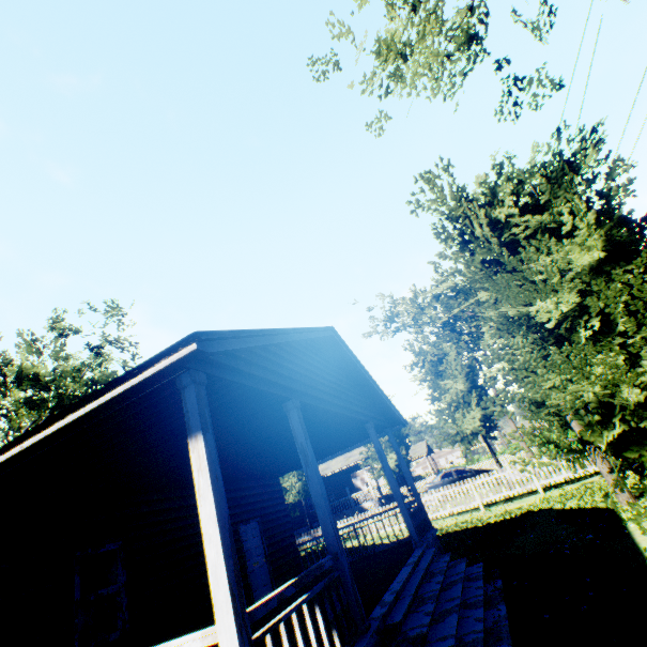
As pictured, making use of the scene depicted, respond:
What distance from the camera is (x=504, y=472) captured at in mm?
16257

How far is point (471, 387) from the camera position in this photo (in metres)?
18.8

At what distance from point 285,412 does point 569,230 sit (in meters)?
5.34

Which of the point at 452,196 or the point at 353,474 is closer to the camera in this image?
the point at 452,196

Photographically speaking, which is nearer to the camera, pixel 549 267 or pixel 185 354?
pixel 185 354

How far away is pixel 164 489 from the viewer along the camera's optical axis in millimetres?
8714

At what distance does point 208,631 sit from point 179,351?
8.25 feet

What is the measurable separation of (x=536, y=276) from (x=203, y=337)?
379 cm

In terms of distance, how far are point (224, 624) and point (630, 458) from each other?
4.44 m

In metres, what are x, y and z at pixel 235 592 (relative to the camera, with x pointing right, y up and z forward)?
(-0.78, -2.41, 3.04)

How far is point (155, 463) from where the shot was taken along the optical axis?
6623mm

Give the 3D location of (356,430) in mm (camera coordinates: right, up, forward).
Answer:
(1055, -3427, 10887)

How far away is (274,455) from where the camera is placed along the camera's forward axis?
9.77 metres

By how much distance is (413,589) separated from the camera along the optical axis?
5.96 m

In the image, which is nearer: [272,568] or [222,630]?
[222,630]

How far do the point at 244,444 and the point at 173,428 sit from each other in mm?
2576

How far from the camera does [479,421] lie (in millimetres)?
18182

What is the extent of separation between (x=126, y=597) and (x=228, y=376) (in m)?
5.89

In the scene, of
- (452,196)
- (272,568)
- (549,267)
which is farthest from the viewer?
(272,568)

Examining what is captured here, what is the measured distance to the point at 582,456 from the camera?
411 cm

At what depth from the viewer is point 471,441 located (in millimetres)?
18159

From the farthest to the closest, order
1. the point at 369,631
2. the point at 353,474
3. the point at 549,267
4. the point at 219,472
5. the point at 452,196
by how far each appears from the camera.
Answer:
1. the point at 353,474
2. the point at 452,196
3. the point at 369,631
4. the point at 549,267
5. the point at 219,472

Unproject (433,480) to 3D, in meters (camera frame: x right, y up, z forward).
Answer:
(7.65, -10.96, 23.66)
